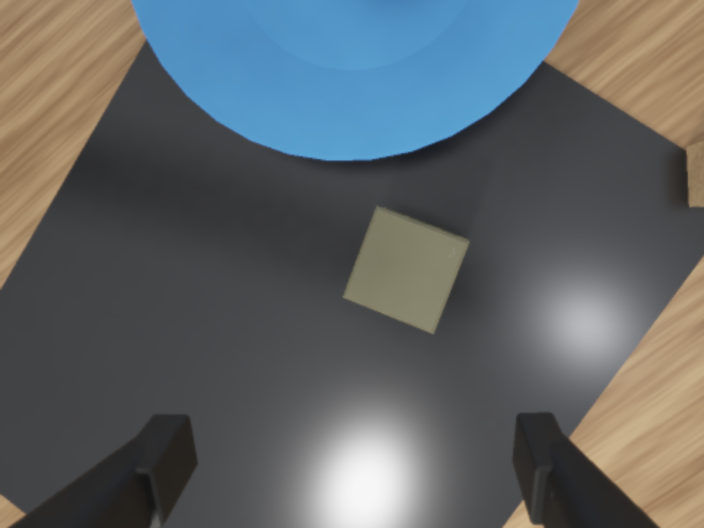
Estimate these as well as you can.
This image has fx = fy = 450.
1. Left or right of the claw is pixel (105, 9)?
left
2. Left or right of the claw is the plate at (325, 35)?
left
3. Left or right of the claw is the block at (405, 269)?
right
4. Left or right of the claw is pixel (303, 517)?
left
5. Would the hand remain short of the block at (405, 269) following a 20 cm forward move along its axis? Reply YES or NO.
NO
